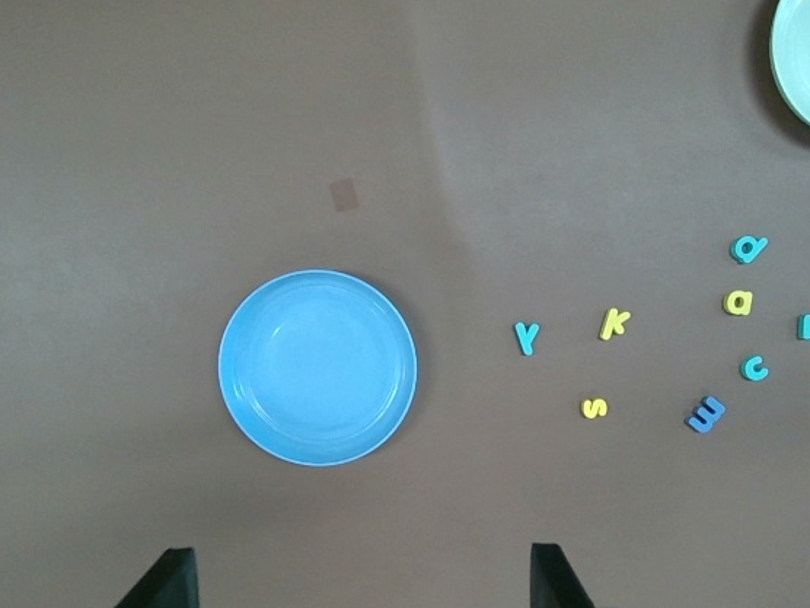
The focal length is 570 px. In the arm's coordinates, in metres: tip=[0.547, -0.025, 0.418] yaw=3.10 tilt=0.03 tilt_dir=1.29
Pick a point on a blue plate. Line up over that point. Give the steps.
Blue plate: at (318, 357)
Where the gripper would land: (395, 358)
Error right in the picture ~ -0.079 m
Error up in the picture ~ 0.002 m
Picture right, in the arm's axes = (cos(yaw), sin(yaw)) = (cos(3.10), sin(3.10)) = (-0.999, 0.042)
Picture up, in the arm's axes = (-sin(yaw), cos(yaw)) = (-0.042, -0.999)
Move = error right * picture right + error up * picture up = -0.079 * (-0.999, 0.042) + 0.002 * (-0.042, -0.999) = (0.079, -0.005) m
Goal = tip + move = (0.547, -0.025) + (0.079, -0.005) = (0.626, -0.030) m
Length of the move = sqrt(0.079**2 + (-0.005)**2) = 0.079 m
Lined up before the move (within 0.02 m)? 0.079 >= 0.02, so no
